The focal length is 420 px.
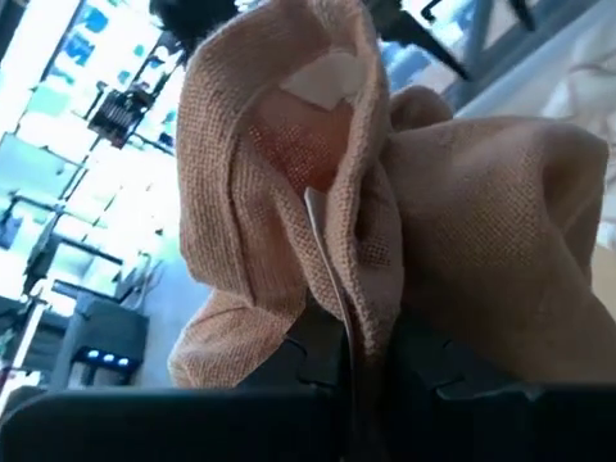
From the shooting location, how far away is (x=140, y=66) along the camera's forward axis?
416.6cm

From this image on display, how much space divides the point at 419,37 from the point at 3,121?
5.241m

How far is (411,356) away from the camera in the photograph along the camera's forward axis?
0.222 feet

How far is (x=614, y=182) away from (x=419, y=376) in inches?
17.93

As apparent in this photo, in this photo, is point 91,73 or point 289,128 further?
point 91,73

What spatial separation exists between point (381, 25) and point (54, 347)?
14.634 feet

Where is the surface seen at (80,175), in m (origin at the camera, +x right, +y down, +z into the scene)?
(-2.483, -0.608, 4.548)

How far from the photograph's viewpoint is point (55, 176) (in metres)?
4.503

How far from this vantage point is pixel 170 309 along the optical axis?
3968 millimetres

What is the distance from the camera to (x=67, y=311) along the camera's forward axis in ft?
13.484

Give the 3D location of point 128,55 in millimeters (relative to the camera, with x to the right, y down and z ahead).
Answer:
(-1757, -1721, 4099)

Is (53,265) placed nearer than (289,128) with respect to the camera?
No

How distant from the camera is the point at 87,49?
13.218 ft

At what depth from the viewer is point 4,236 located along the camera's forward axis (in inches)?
178.43

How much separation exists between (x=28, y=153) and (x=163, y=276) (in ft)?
6.214

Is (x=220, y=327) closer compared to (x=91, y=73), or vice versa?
(x=220, y=327)

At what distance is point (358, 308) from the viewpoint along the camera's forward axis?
82 mm
